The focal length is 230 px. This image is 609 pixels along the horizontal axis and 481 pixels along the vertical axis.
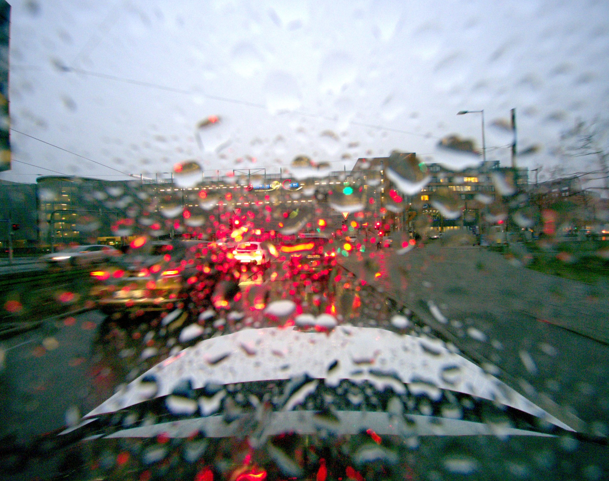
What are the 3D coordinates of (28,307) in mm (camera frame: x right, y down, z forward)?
(-6223, 1485, 5318)

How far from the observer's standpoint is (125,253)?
14.5ft

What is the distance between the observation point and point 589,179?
914 cm

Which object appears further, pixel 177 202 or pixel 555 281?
pixel 177 202

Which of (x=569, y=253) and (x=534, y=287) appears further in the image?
(x=569, y=253)

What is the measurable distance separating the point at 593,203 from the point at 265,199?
69176mm

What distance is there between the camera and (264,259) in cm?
1249

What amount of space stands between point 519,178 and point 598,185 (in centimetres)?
684

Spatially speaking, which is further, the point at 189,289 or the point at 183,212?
the point at 183,212

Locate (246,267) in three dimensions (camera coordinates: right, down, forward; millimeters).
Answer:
(-3061, 1406, 12230)

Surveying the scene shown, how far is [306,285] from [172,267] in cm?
473

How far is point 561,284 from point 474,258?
6.25m

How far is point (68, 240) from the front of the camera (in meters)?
79.2

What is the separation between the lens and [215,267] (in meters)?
6.02

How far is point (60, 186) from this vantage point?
78.8m

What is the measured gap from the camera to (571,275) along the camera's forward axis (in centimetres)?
665

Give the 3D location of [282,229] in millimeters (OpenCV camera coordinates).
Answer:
(-7354, -3756, 76382)

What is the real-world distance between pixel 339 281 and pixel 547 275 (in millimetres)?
6151

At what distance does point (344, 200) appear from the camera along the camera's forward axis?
21.3 m

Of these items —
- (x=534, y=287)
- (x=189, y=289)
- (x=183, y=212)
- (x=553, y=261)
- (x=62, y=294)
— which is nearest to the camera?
(x=189, y=289)

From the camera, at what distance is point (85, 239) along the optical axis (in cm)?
8126

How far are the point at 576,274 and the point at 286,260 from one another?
29.4ft

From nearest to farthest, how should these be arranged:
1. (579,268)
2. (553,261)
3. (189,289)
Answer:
1. (189,289)
2. (579,268)
3. (553,261)
